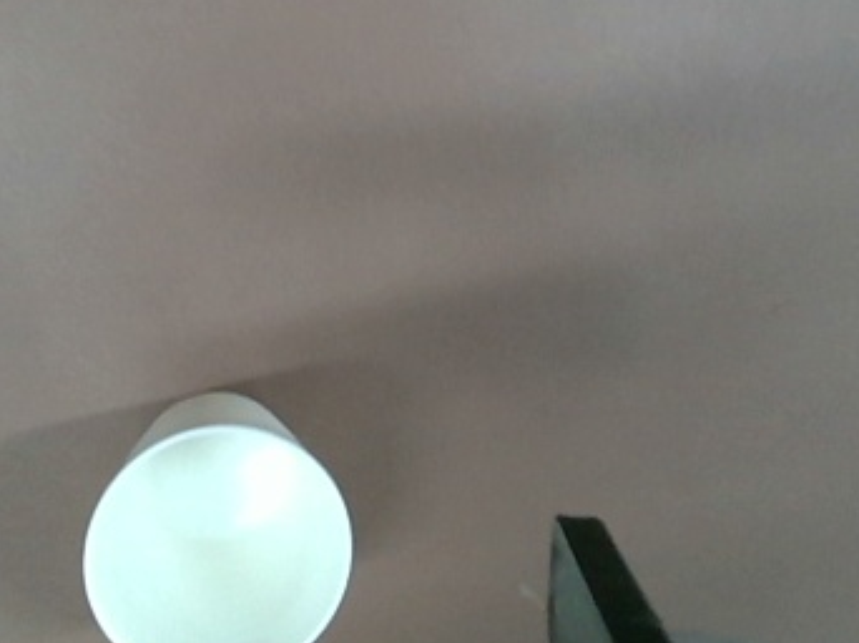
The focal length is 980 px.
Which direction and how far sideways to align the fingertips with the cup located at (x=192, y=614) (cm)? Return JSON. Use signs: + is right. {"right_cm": -3.1}
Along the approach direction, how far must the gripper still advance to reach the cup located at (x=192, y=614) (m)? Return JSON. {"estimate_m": 0.133}
